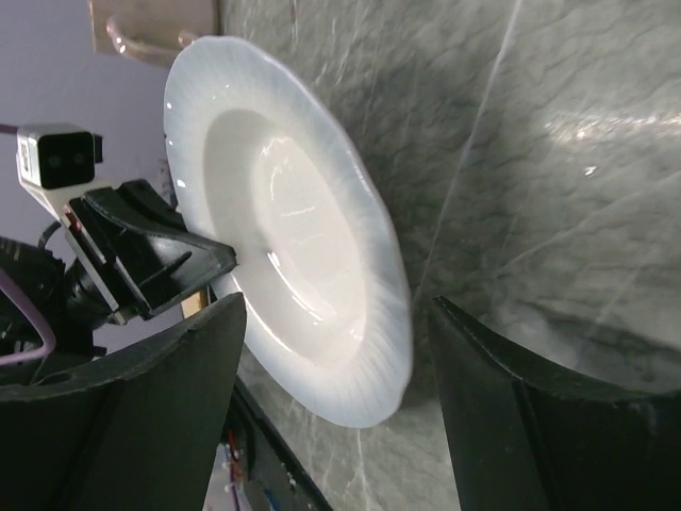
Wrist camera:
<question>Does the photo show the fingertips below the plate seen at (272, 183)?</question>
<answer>yes</answer>
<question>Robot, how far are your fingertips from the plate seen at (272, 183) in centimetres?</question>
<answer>roughly 11.6 cm</answer>
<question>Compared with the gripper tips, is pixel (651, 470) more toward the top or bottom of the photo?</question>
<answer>bottom</answer>
